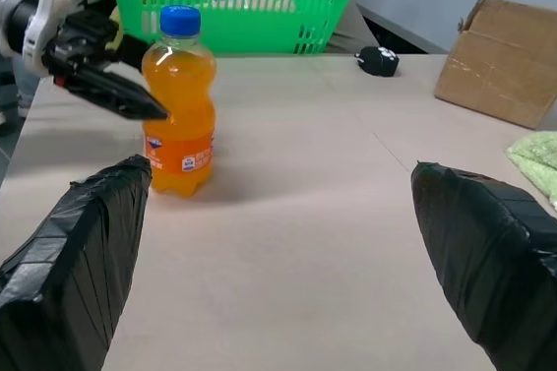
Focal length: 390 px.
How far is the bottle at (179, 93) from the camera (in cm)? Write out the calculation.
Physical size ≈ 15.2 cm
Opposite edges: (179, 6), (179, 194)
Size in pixels = 194 − 6 = 188 px
Distance from the camera = focal length × physical size / size in pixels = 390 × 15.2 / 188 = 31.5 cm
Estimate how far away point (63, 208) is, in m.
0.070
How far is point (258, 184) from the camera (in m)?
0.354
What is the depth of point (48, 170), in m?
0.334
